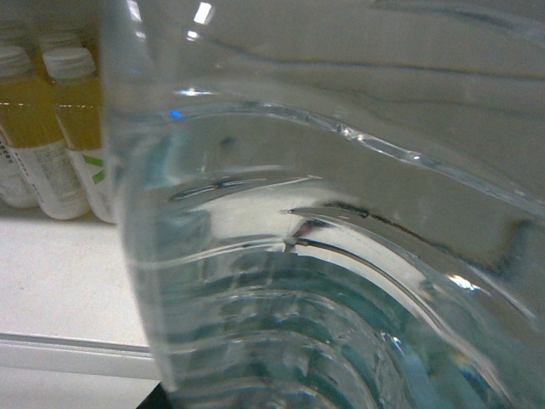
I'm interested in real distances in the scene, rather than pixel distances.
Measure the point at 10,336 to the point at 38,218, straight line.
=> 16.1 centimeters
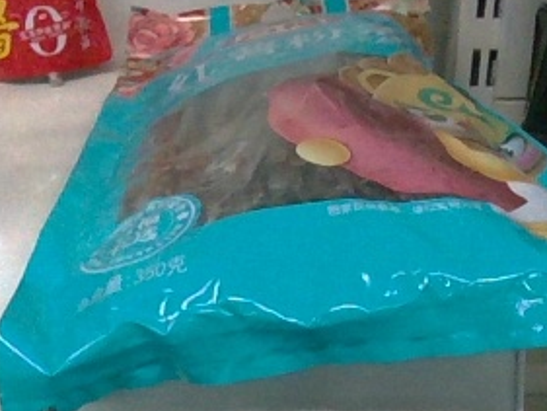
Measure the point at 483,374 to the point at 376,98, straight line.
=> 13.6 centimeters
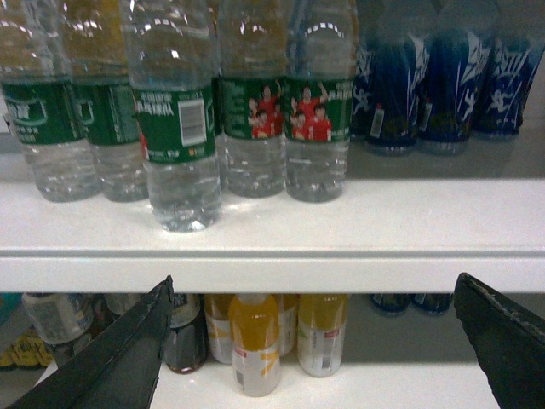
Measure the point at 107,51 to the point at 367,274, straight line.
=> 27.8 centimeters
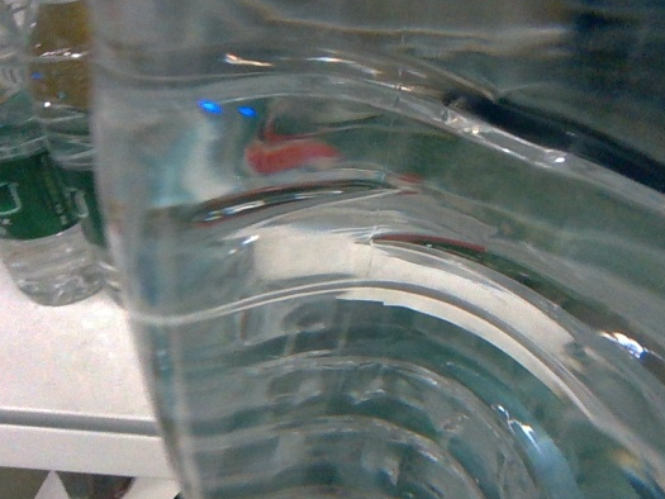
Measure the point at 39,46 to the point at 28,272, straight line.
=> 15.4 centimeters
